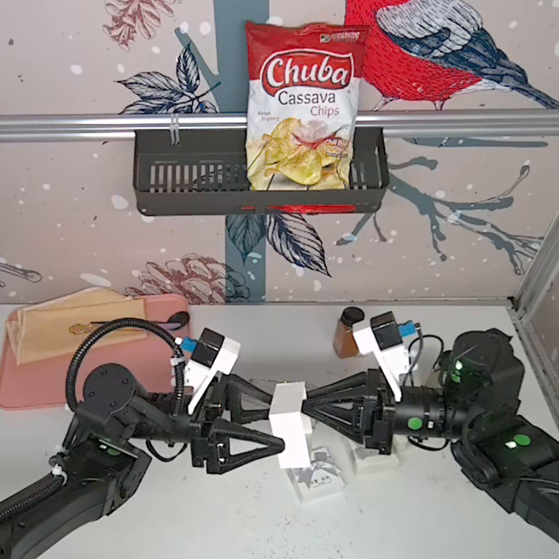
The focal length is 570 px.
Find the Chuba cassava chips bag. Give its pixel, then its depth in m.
(303, 84), 0.843 m
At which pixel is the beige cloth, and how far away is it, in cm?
(57, 325), 119.5 cm
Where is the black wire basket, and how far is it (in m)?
(173, 177), 1.077 m
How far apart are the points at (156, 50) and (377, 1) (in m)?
0.34
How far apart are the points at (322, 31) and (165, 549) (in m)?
0.81
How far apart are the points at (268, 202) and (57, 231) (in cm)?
45.3
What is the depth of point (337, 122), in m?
0.87
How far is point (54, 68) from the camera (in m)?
0.90
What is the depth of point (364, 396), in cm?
62.7
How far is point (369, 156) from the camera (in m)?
0.94
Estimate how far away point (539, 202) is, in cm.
107.6
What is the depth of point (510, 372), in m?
0.56
